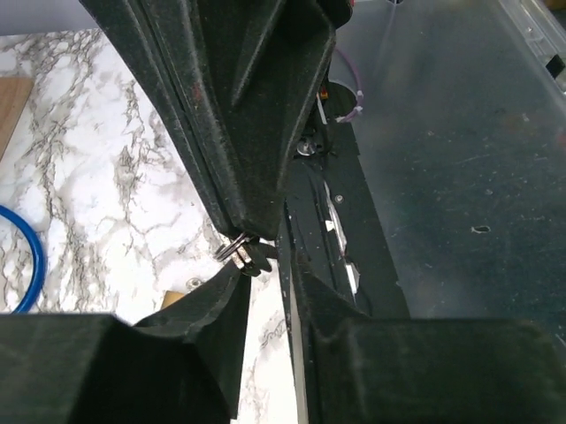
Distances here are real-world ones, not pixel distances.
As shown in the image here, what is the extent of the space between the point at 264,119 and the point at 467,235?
1.481ft

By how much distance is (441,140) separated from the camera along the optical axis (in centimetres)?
54.5

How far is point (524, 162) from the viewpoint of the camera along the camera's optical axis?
528mm

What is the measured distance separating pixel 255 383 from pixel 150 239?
22.8 cm

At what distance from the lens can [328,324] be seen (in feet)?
0.238

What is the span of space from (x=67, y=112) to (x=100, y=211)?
0.208 metres

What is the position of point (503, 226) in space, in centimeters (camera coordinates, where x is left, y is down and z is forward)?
(-30.4, 1.4, 47.8)

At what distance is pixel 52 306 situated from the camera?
1.388 ft

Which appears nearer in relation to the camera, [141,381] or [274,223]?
[141,381]

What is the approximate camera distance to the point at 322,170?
0.516 m

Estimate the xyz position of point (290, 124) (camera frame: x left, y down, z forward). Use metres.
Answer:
(-0.002, -0.029, 0.111)

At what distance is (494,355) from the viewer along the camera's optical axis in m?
0.032

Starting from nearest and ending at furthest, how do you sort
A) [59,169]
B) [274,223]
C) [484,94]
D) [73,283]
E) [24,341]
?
[24,341], [274,223], [73,283], [59,169], [484,94]

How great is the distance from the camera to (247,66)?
0.324 ft

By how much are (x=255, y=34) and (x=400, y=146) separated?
478 mm

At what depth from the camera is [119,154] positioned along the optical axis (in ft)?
1.730

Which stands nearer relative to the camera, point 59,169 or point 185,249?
point 185,249
